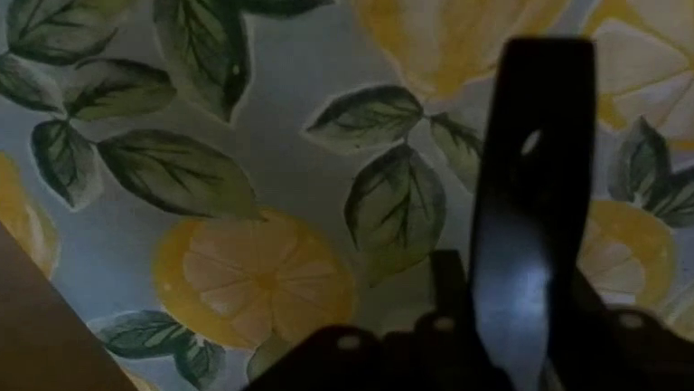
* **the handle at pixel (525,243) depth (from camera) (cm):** 13.5
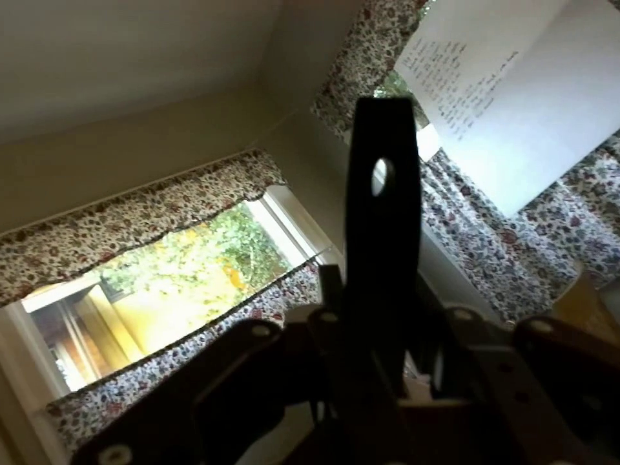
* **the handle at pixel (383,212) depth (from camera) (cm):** 13.0
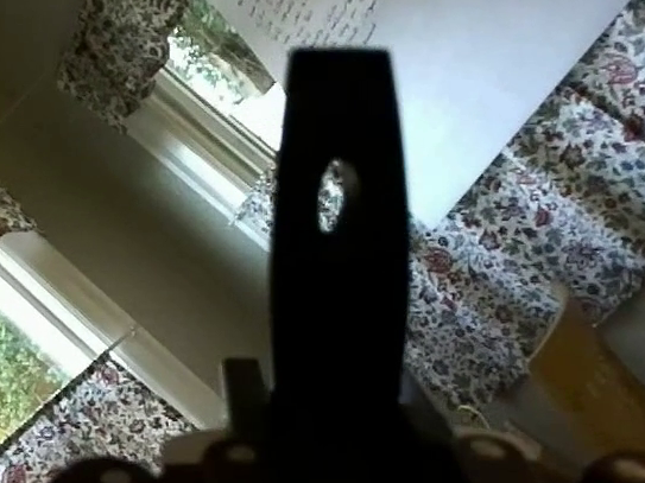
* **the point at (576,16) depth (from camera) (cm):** 173.1
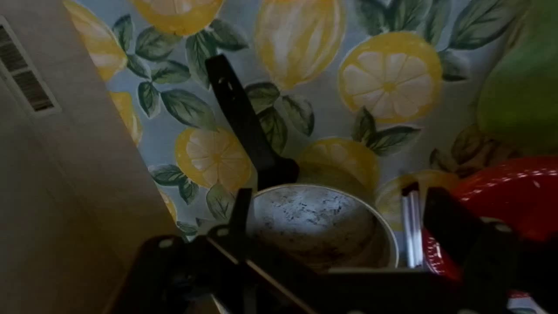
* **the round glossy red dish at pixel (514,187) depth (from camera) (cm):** 25.8
